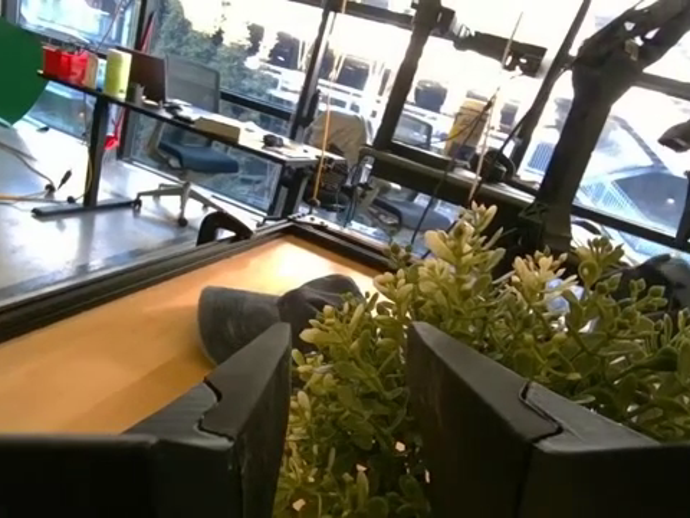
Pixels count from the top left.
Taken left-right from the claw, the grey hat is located 7.8 centimetres to the left.
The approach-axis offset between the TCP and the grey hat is 27.4 centimetres.
